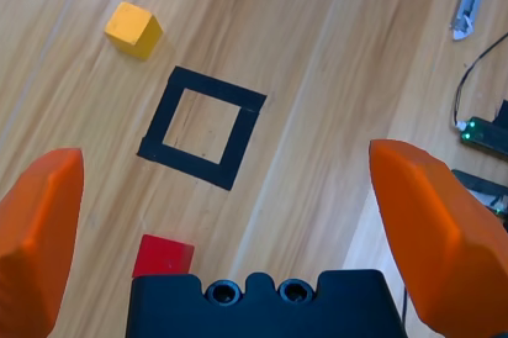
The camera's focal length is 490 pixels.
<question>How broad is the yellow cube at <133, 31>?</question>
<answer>2.0 inches</answer>
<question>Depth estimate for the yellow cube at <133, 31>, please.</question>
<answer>19.2 inches</answer>
